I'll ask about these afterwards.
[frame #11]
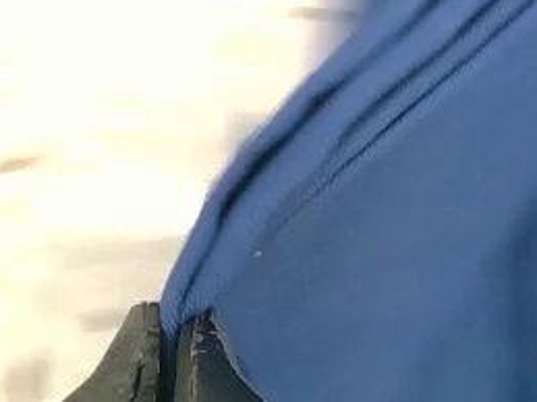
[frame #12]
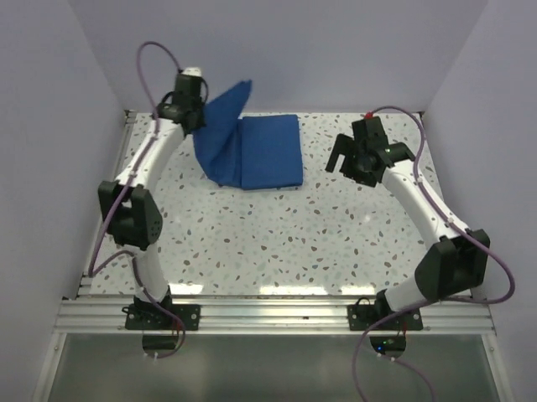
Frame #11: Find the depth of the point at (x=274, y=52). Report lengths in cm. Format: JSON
{"result_cm": 35.5}

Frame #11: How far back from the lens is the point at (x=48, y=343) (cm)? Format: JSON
{"result_cm": 35.4}

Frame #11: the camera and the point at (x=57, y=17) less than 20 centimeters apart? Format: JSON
{"result": false}

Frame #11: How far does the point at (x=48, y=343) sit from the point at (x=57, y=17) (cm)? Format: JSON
{"result_cm": 14.6}

